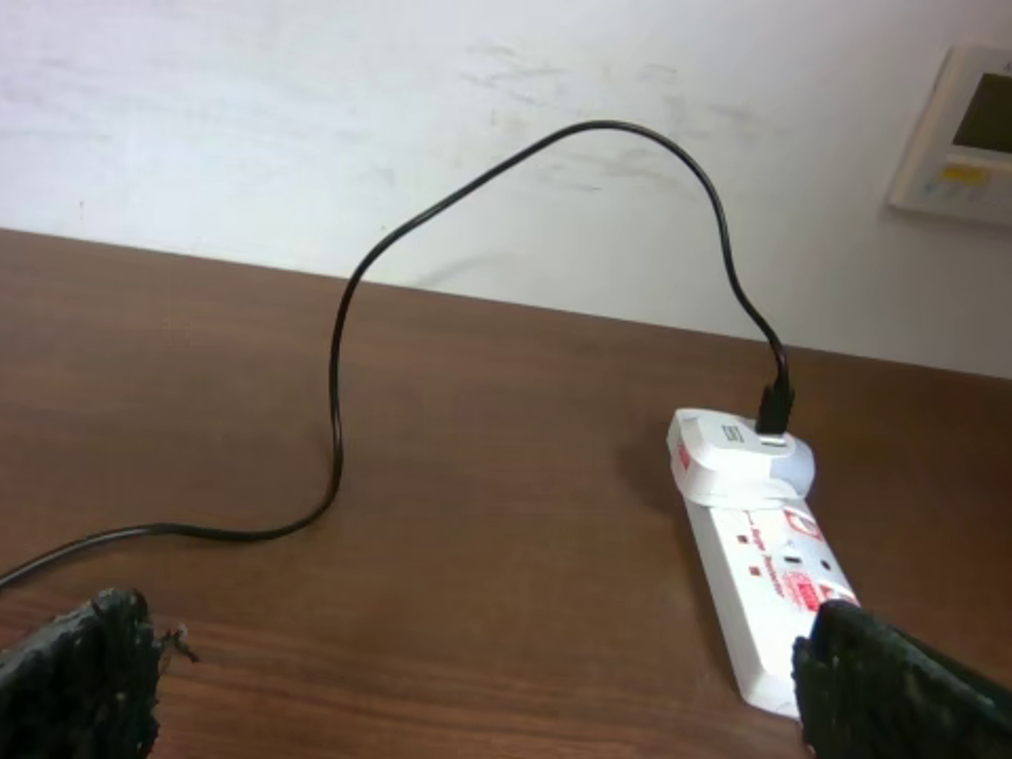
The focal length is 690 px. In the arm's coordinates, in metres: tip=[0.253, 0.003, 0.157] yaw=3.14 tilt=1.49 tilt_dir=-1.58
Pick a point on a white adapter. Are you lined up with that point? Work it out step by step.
White adapter: pixel (741, 473)
Spot straight below the gripper: below the image
Offset right in the image ≈ 0.151 m
Offset up in the image ≈ 0.222 m
Image right, in the arm's axes = (cos(yaw), sin(yaw)) = (cos(3.14), sin(3.14)) = (-1.000, 0.002)
Image up, in the arm's axes = (-sin(yaw), cos(yaw)) = (-0.002, -1.000)
Move = offset right * image right + offset up * image up = 0.151 * (-1.000, 0.002) + 0.222 * (-0.002, -1.000) = (-0.151, -0.222) m
New position = tip + move = (0.253, 0.003) + (-0.151, -0.222) = (0.102, -0.219) m
Distance to move = sqrt((-0.151)^2 + (-0.222)^2) = 0.268 m
Lined up (within 0.02 m)? 0.268 >= 0.02, so no
